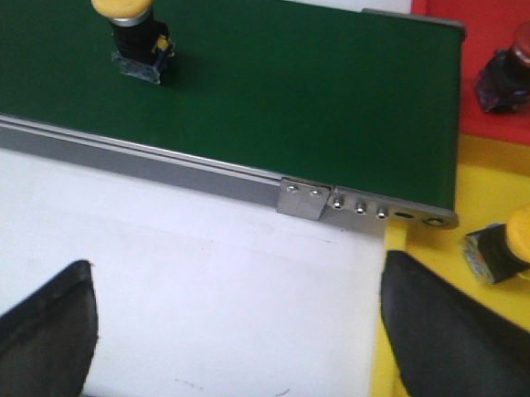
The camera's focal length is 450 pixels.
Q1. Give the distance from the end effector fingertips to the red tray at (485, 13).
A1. 42.7 cm

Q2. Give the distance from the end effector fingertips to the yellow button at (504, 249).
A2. 24.0 cm

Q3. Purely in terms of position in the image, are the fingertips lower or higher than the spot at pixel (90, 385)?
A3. higher

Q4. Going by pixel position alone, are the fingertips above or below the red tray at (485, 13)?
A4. below

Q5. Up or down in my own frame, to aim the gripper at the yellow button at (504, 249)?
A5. down

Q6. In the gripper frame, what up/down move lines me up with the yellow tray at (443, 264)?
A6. down 11.4 cm

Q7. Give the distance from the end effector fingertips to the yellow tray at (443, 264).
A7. 26.9 cm

